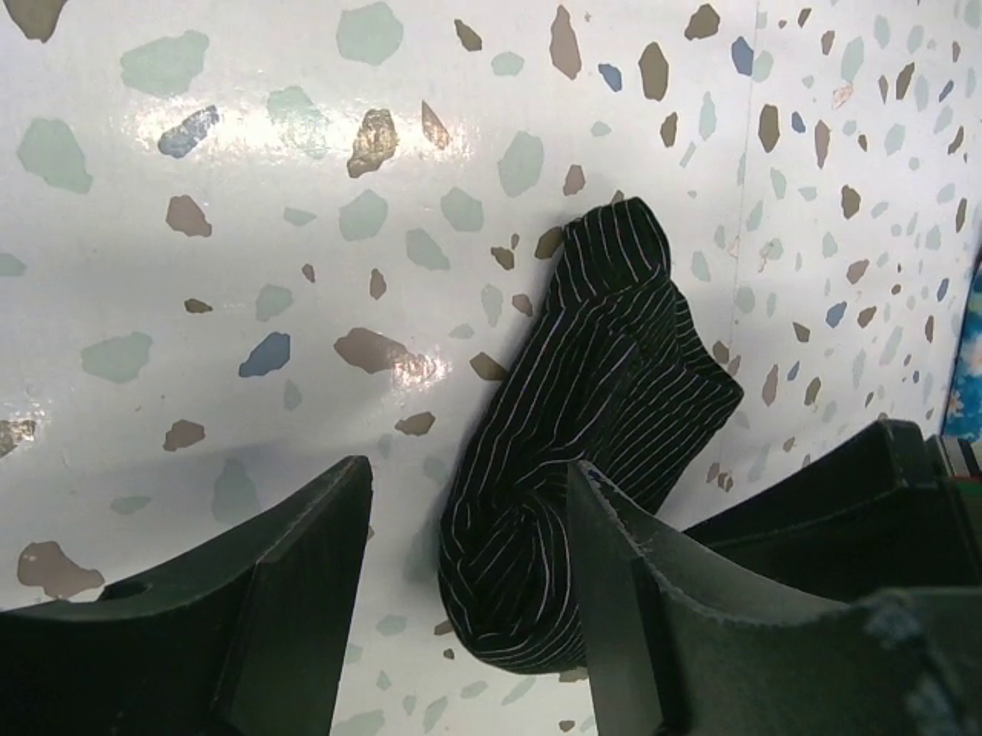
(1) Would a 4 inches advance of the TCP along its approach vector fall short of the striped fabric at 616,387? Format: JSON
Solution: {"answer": false}
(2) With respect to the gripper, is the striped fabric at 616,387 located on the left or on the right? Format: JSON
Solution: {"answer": "right"}
